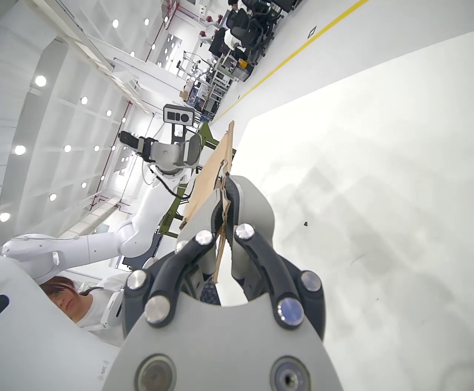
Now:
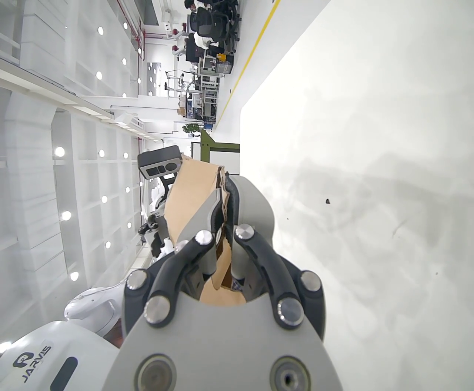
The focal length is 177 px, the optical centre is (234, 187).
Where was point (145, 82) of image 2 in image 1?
[159, 50]
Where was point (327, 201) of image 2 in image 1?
[305, 223]
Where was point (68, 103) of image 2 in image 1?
[71, 36]
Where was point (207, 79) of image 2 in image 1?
[221, 76]
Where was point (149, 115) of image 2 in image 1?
[149, 84]
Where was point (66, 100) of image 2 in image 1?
[70, 33]
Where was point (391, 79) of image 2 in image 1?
[385, 150]
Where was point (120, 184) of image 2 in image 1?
[91, 140]
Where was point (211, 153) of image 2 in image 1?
[204, 148]
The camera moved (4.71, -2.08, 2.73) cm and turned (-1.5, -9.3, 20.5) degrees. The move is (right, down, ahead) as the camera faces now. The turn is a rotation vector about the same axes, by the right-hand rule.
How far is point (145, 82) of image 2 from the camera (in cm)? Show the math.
Same point in image 1: (159, 50)
Lens distortion: too large to triangulate
Depth ~ 538.5 cm
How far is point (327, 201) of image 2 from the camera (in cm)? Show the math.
Same point in image 1: (305, 223)
Lens distortion: small
With the camera's turn undone = (305, 223) rotated by (1.5, 9.3, -20.5) degrees = (348, 186)
Disparity in x = 348 - 327 = 21 px
Pixels from centre = 348 - 234 = 114 px
Depth = (focal length * move right - pixels from centre * move ahead) / disparity = (177 * 4.71 - 114 * 2.73) / 21 = (833.67 - 311.22) / 21 = 522.45 / 21 = 24.9 cm
